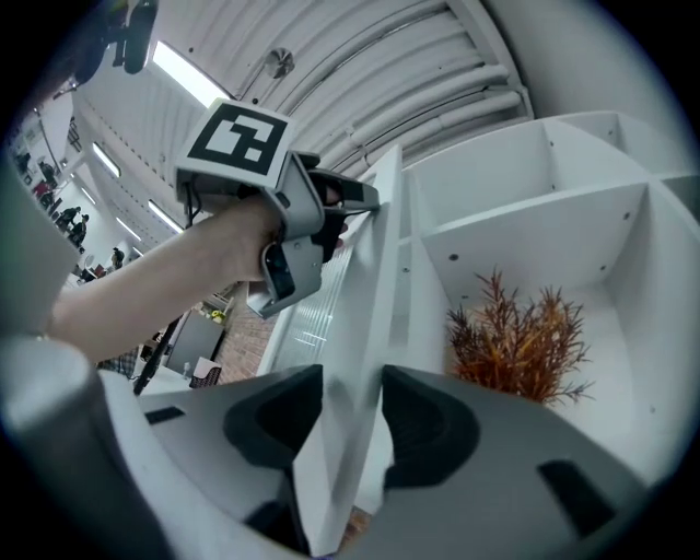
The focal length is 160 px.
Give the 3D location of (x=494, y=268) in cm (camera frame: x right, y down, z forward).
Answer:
(23.4, -2.2, 21.6)

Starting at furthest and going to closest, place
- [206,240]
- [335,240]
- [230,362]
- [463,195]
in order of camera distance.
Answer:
[230,362] → [463,195] → [335,240] → [206,240]

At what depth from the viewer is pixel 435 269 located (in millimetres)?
260

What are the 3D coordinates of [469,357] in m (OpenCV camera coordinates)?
(0.168, 0.105, 0.191)

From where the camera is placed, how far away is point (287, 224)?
0.326ft

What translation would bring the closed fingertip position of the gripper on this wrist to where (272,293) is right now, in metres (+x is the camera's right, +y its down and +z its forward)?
(-0.053, -0.044, 0.015)

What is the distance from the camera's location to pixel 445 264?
0.801 ft

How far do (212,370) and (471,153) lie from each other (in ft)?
7.76

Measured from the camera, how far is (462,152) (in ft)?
1.03

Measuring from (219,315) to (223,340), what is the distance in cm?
34.4

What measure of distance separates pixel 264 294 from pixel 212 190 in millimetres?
98

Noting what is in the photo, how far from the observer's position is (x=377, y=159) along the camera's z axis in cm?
86.5

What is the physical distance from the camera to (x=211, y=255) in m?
0.10

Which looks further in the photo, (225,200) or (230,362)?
(230,362)

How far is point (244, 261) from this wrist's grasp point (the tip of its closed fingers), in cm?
10.0

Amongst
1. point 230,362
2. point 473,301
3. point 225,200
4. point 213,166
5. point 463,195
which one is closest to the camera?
point 213,166

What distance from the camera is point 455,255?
0.23 meters

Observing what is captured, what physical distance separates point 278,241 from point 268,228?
16mm

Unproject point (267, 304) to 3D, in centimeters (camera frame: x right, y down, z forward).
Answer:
(-6.3, 1.7, 11.8)

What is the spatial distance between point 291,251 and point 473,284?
0.30 meters

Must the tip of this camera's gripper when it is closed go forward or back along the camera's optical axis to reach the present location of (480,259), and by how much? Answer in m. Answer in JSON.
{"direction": "forward", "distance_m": 0.109}

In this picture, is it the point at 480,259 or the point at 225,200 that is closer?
the point at 225,200

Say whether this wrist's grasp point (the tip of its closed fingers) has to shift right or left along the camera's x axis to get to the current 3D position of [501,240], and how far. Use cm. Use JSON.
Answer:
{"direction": "right", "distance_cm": 21.6}

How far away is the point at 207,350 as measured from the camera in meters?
1.65

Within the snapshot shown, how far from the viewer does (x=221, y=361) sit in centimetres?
148.8

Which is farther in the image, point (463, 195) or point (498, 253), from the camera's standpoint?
point (463, 195)

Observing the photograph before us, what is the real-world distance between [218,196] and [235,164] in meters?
0.06
